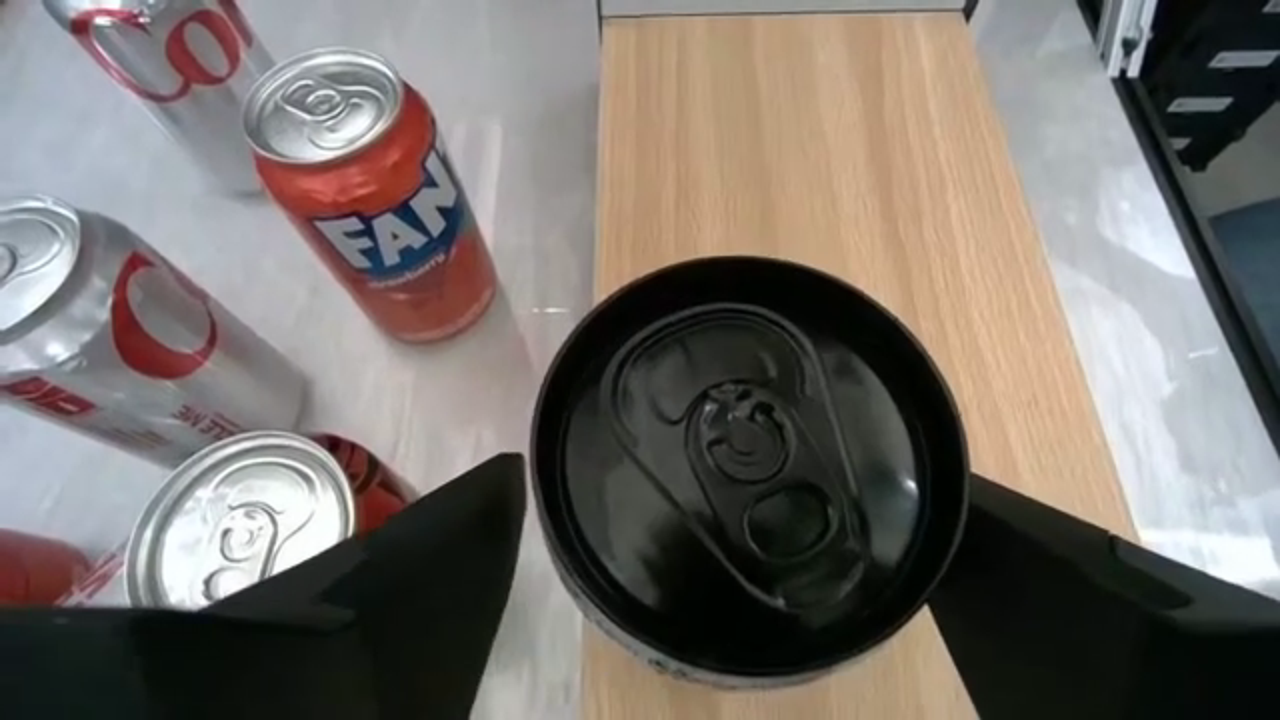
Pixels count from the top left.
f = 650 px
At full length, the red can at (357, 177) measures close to 0.12 m.
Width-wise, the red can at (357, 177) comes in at 0.06 m.
